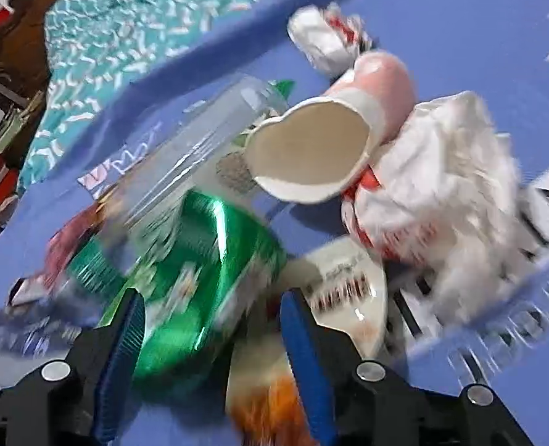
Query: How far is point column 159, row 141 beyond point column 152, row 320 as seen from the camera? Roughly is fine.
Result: 24 centimetres
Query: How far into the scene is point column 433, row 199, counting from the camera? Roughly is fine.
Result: 13 centimetres
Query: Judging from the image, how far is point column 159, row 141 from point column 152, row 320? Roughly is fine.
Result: 29 centimetres
